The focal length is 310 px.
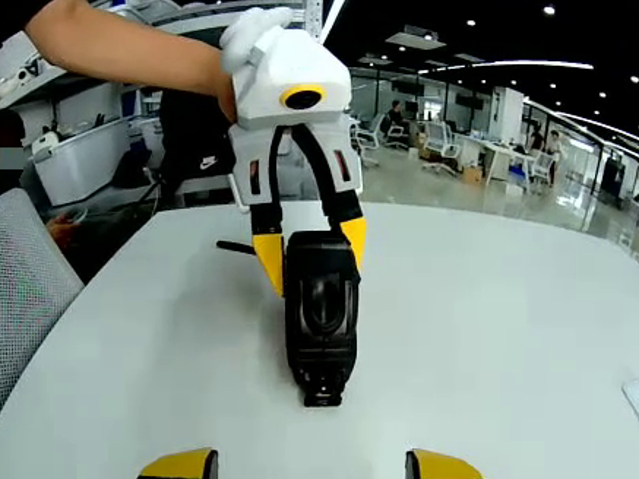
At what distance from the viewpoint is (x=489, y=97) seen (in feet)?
15.62

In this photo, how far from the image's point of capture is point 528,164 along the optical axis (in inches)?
162.64

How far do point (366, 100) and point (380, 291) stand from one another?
221.15 inches

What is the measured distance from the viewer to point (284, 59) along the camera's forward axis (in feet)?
0.55

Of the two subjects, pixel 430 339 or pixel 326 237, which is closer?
pixel 326 237

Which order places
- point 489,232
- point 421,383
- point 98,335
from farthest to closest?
point 489,232, point 98,335, point 421,383

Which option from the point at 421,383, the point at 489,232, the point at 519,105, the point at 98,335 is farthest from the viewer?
the point at 519,105

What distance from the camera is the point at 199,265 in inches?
12.98

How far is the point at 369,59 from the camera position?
4.83 meters

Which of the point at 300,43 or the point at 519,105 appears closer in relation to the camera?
the point at 300,43

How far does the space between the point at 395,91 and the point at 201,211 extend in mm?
5541

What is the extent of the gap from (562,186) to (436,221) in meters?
5.31

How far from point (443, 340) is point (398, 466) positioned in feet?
0.40

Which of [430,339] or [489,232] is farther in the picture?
[489,232]

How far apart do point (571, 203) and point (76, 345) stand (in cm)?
570.5

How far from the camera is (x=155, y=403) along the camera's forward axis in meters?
0.16

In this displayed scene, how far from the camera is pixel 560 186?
4.02 m

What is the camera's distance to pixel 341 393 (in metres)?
0.18

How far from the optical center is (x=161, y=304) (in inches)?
10.29

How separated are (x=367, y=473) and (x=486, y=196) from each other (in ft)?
13.52

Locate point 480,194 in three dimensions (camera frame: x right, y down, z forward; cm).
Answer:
(206.6, -65.9, 362.6)

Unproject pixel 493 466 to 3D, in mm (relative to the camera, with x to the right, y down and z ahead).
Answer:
(109, 131, 128)

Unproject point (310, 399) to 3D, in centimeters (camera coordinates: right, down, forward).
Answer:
(-0.5, 9.8, 17.2)
